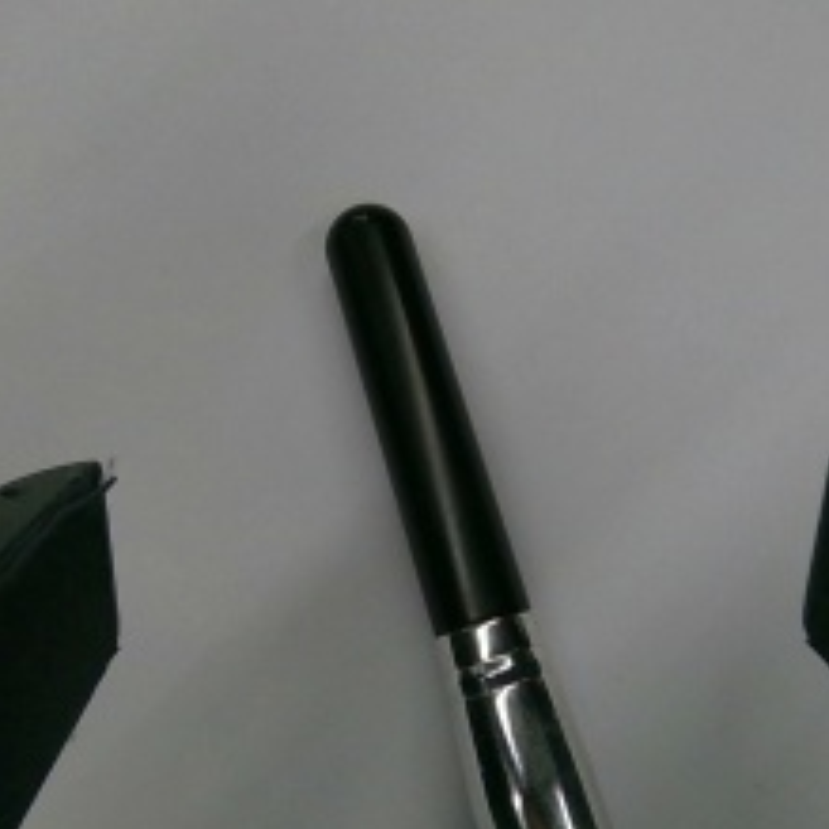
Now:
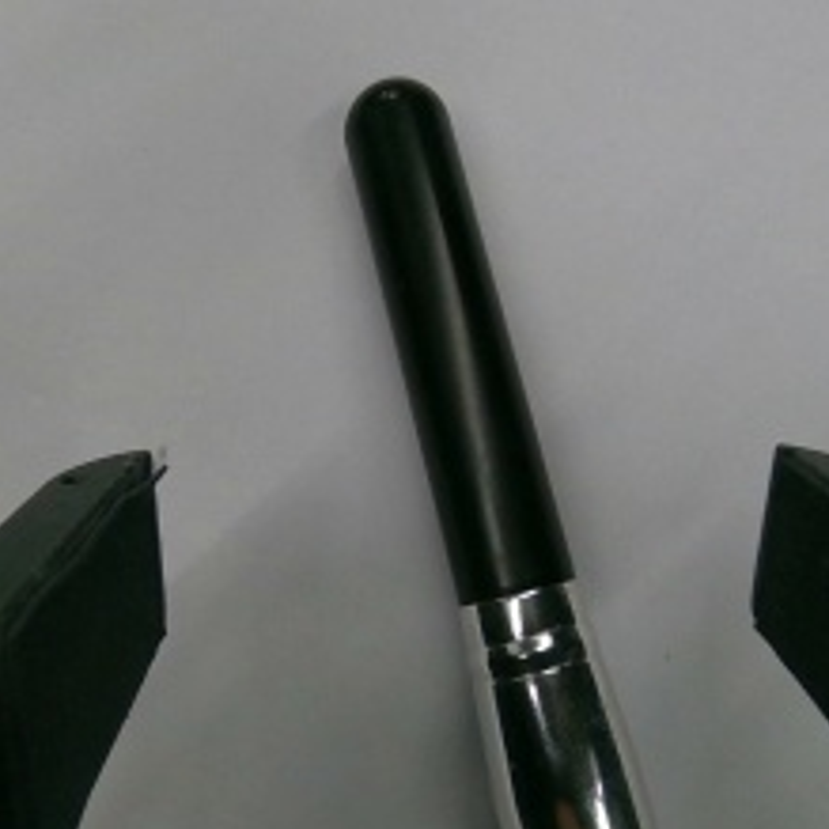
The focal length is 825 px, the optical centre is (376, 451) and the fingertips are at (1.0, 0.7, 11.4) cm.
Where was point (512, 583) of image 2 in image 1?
[478, 615]
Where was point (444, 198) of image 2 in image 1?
[409, 301]
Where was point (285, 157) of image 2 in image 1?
[275, 271]
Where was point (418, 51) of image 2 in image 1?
[386, 178]
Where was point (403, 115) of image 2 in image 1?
[372, 234]
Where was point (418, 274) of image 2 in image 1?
[389, 365]
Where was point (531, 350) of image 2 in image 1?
[493, 421]
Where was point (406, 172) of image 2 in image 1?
[377, 280]
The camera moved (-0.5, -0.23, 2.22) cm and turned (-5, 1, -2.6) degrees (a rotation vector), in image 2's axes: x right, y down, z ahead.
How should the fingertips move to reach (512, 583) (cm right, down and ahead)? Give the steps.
Same point in image 1: (478, 615)
Lens distortion: small
Corrected for the turn = (478, 615) rotated by (5, -1, 2.6) degrees = (456, 545)
Shift in x = 456 − 512 = -56 px
Pixels from centre = 456 − 376 = 80 px
Depth = (focal length × move right − pixels from centre × move ahead) ÷ shift = (825 × (-0.5) − 80 × 2.22) ÷ (-56) = (-412.5 − 177.6) ÷ (-56) = -590.1 ÷ (-56) = 10.5 cm
Right of the camera = (x − centre x) × depth ÷ focal length = (512 − 376) × 10.5 ÷ 825 = 1.7 cm
Down from the camera = (y − centre y) × depth ÷ focal length = (583 − 451) × 10.5 ÷ 825 = 1.7 cm
Offset = (right, down, depth) − fingertips = (1.7, 1.7, 10.5) − (1.0, 0.7, 11.4) = (0.7, 1.0, -0.9) cm
Between the fingers? yes
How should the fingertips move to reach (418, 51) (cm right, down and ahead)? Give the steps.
Same point in image 1: (386, 178)
Lens distortion: small
Corrected for the turn = (386, 178) rotated by (5, -1, 2.6) degrees = (386, 96)
Shift in y = 96 − 51 = 45 px
Pixels from centre = 96 − 451 = -355 px
Depth = (focal length × move down − pixels from centre × move ahead) ÷ shift = (825 × (-0.23) − (-355) × 2.22) ÷ 45 = (-189.75 − (-788.1)) ÷ 45 = 598.35 ÷ 45 = 13.3 cm
Right of the camera = (x − centre x) × depth ÷ focal length = (418 − 376) × 13.3 ÷ 825 = 0.7 cm
Down from the camera = (y − centre y) × depth ÷ focal length = (51 − 451) × 13.3 ÷ 825 = -6.4 cm
Offset = (right, down, depth) − fingertips = (0.7, -6.4, 13.3) − (1.0, 0.7, 11.4) = (-0.3, -7.1, 1.9) cm
Between the fingers? no
